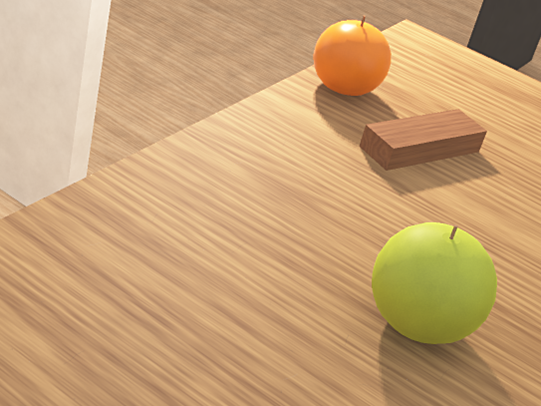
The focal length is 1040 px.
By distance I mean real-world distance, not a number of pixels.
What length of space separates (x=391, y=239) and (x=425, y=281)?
4.7cm

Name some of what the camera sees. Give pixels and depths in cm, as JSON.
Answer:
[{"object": "block", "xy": [421, 139], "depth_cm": 89.2}]

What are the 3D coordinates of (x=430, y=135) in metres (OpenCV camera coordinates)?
(0.138, -0.058, 0.901)

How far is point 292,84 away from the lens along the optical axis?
3.192 ft

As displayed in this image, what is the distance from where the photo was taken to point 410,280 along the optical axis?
0.67 meters

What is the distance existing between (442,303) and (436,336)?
0.03 m

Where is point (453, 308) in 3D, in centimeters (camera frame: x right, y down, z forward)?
(11.5, 6.7, 66.3)

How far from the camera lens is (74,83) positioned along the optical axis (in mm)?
2024

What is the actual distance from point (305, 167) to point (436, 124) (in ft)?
0.45

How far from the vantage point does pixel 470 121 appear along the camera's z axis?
0.94 m

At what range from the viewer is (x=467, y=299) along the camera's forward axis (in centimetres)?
66.4

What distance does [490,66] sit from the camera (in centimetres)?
110.0

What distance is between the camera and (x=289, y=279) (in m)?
0.73

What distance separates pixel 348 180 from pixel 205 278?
193 mm

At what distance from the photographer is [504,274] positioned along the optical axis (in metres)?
0.79
